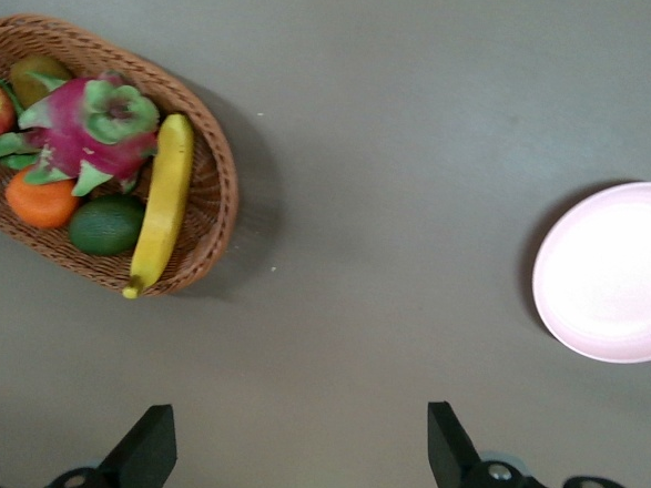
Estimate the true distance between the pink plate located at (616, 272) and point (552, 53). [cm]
23.8
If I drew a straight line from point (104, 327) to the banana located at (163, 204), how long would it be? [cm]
22.8
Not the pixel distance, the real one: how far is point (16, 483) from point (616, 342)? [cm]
87.8
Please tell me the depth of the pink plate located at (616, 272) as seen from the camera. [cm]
45.5
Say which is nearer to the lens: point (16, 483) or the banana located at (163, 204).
banana located at (163, 204)
